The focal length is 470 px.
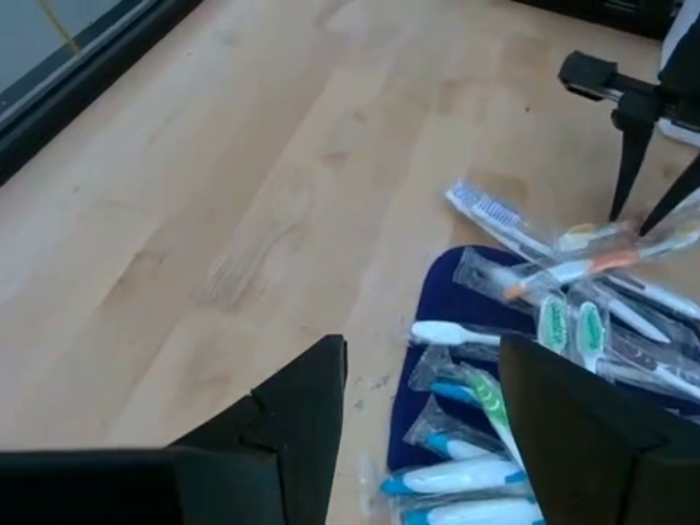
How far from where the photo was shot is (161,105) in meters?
0.385

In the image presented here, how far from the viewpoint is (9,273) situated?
0.965ft

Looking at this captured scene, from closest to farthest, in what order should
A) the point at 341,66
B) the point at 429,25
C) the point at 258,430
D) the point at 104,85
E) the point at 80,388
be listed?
the point at 258,430, the point at 80,388, the point at 104,85, the point at 341,66, the point at 429,25

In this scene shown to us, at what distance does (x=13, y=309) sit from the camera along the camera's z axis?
281 millimetres

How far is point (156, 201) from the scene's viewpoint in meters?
0.331

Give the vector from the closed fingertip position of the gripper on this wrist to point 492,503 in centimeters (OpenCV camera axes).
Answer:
(5.3, 9.7, 11.5)

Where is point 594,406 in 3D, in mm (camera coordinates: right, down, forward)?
(36, 21, 67)

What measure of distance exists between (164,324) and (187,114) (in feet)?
0.606

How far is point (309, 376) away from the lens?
0.269ft

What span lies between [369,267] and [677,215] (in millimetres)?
251

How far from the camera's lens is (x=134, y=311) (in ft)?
0.934

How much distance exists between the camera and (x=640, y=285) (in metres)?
0.309

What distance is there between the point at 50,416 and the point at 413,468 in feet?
0.621

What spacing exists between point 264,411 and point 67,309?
262 mm

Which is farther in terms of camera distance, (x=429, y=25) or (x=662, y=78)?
(x=429, y=25)

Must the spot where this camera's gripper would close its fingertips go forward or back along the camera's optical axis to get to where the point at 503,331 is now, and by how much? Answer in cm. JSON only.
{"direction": "forward", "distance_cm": 17.4}

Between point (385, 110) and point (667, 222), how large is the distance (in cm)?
24.1

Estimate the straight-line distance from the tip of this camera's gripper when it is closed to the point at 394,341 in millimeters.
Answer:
177

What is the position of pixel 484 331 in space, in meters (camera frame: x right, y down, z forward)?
(0.080, 0.041, 0.276)

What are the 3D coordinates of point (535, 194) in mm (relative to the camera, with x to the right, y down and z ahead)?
(144, -52, 357)

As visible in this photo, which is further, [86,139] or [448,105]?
[448,105]

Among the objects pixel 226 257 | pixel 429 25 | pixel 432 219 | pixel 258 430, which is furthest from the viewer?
pixel 429 25

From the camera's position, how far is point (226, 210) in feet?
1.086

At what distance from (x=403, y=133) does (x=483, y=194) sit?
8.8 cm

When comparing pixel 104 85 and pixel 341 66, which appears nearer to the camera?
pixel 104 85

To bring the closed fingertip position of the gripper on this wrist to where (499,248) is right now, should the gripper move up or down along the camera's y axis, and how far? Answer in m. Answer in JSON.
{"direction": "up", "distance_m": 0.030}

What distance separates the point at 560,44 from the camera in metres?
0.479
